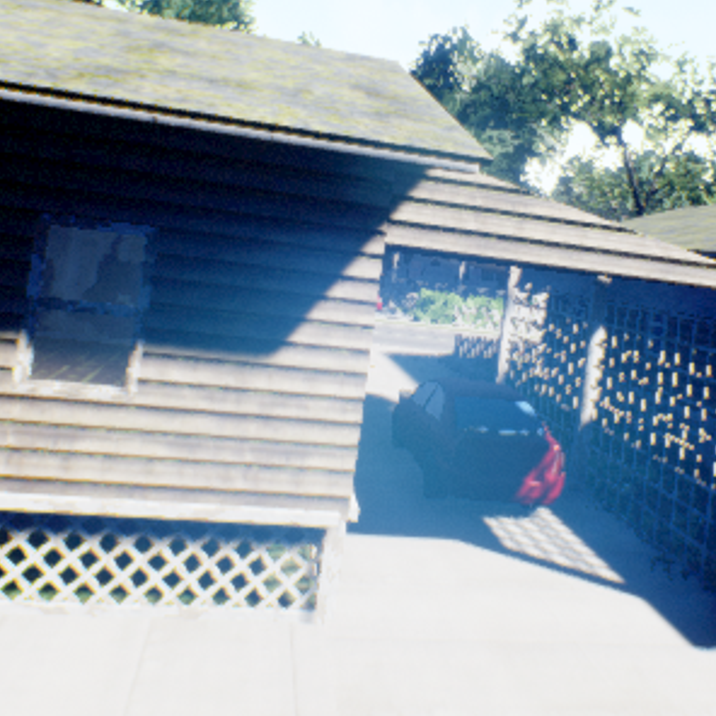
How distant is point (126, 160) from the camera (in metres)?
7.11

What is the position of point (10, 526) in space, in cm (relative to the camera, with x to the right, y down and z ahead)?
(-305, 141, 760)

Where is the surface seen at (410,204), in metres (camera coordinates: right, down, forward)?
(0.52, -1.54, 7.46)

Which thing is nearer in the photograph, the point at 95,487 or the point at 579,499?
the point at 95,487

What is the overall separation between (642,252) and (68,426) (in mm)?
5803

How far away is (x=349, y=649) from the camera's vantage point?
299 inches

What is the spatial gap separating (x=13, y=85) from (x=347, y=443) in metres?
4.24

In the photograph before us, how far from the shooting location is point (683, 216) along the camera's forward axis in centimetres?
2293

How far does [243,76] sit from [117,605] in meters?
5.22

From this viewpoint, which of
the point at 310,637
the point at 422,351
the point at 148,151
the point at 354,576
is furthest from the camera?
the point at 422,351

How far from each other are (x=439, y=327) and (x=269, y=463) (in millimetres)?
34673

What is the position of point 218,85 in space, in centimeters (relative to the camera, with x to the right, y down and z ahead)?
(-129, -256, 706)

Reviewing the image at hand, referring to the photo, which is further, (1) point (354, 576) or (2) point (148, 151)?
(1) point (354, 576)

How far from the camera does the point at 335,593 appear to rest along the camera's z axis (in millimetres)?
8071

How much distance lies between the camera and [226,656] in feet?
23.9

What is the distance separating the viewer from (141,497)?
7600 millimetres

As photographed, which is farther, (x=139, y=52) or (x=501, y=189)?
(x=139, y=52)

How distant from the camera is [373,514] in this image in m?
11.3

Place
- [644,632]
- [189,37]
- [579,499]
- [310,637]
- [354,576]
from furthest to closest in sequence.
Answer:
[579,499], [189,37], [354,576], [644,632], [310,637]

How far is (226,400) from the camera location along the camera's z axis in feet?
24.8

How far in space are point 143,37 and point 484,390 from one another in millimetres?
7298

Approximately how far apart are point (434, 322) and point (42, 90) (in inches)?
1554

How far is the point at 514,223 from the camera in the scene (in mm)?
7610
